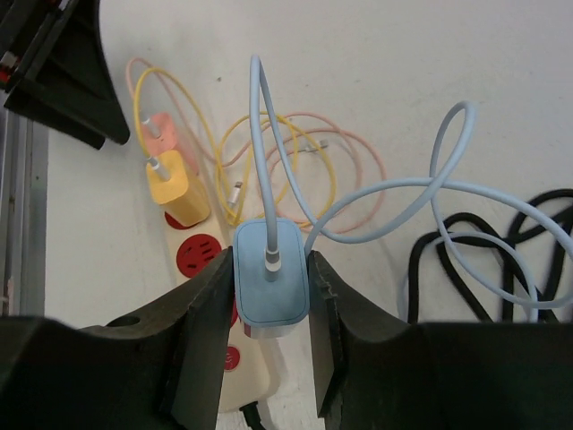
Seen from the camera, the strip at (235, 367) lies at a depth of 23.5 cm.
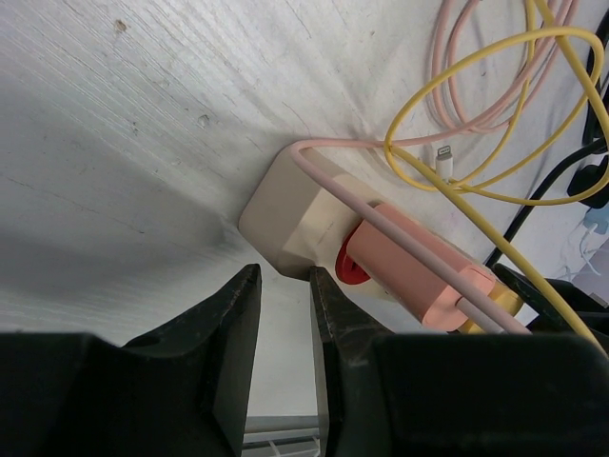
Seen from the camera, the power strip at (285, 224) lies at a depth of 13.5 cm.
